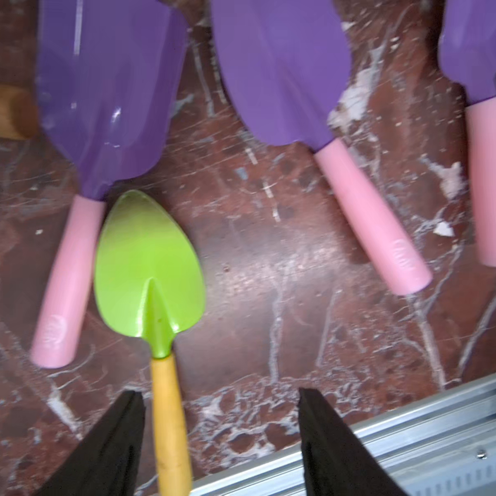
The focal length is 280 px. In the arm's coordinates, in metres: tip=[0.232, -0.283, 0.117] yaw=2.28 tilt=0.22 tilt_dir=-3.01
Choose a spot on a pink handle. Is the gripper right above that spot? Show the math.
Pink handle: pixel (385, 240)
Spot straight below the gripper: (201, 283)
Error right in the picture ≈ 0.112 m
Error up in the picture ≈ 0.031 m
Picture right, in the arm's axes = (cos(yaw), sin(yaw)) = (cos(2.28), sin(2.28)) = (-0.651, 0.759)
Picture up, in the arm's axes = (-sin(yaw), cos(yaw)) = (-0.759, -0.651)
Move = error right × picture right + error up × picture up = 0.112 × (-0.651, 0.759) + 0.031 × (-0.759, -0.651) = (-0.096, 0.065) m
Target = tip + move = (0.232, -0.283) + (-0.096, 0.065) = (0.136, -0.218) m
Distance to move = √((-0.096)² + 0.065²) = 0.116 m
Lined up (within 0.02 m)? 0.116 ≥ 0.02, so no
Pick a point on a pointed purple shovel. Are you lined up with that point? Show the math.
Pointed purple shovel: pixel (280, 40)
Spot straight below the gripper: (201, 283)
Error right in the picture ≈ 0.047 m
Error up in the picture ≈ 0.136 m
Picture right, in the arm's axes = (cos(yaw), sin(yaw)) = (cos(2.28), sin(2.28)) = (-0.651, 0.759)
Picture up, in the arm's axes = (-sin(yaw), cos(yaw)) = (-0.759, -0.651)
Move = error right × picture right + error up × picture up = 0.047 × (-0.651, 0.759) + 0.136 × (-0.759, -0.651) = (-0.134, -0.053) m
Target = tip + move = (0.232, -0.283) + (-0.134, -0.053) = (0.098, -0.336) m
Distance to move = √((-0.134)² + (-0.053)²) = 0.144 m
Lined up (within 0.02 m)? 0.144 ≥ 0.02, so no
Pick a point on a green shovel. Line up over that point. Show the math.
Green shovel: pixel (148, 273)
Spot straight below the gripper: (201, 283)
Error right in the picture ≈ -0.036 m
Error up in the picture ≈ 0.007 m
Picture right, in the arm's axes = (cos(yaw), sin(yaw)) = (cos(2.28), sin(2.28)) = (-0.651, 0.759)
Picture up, in the arm's axes = (-sin(yaw), cos(yaw)) = (-0.759, -0.651)
Move = error right × picture right + error up × picture up = -0.036 × (-0.651, 0.759) + 0.007 × (-0.759, -0.651) = (0.018, -0.032) m
Target = tip + move = (0.232, -0.283) + (0.018, -0.032) = (0.250, -0.315) m
Distance to move = √(0.018² + (-0.032)²) = 0.037 m
Lined up before moving (within 0.02 m)? 0.037 ≥ 0.02, so no
